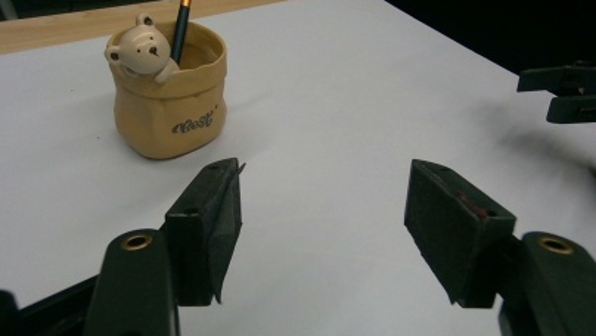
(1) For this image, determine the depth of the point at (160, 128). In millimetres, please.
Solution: Roughly 224 mm from the viewpoint.
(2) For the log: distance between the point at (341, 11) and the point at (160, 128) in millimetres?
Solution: Around 412 mm, point to point.
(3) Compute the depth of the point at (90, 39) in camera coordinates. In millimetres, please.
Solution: Its depth is about 364 mm.
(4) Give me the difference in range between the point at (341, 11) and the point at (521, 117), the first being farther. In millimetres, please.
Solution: It's 100 mm deeper.
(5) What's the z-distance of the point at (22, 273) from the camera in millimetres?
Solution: It's about 174 mm away.
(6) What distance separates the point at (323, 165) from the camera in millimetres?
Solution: I'd estimate 286 mm.
